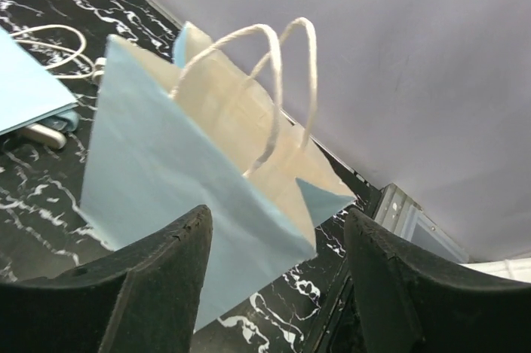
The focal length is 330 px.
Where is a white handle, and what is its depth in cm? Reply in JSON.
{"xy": [262, 157], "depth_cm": 20.1}
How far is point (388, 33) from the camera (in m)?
0.525
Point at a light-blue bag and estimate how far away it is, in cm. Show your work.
Position in the image: (171, 157)
Opposite edges: (102, 81), (294, 264)
Apparent size = √((294 - 102)² + (264 - 81)²) = 265 px
True size ≈ 20.3 cm
Depth = focal length × true size / apparent size = 330 × 20.3 / 265 = 25.3 cm
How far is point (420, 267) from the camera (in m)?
0.079
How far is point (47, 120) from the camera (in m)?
0.418
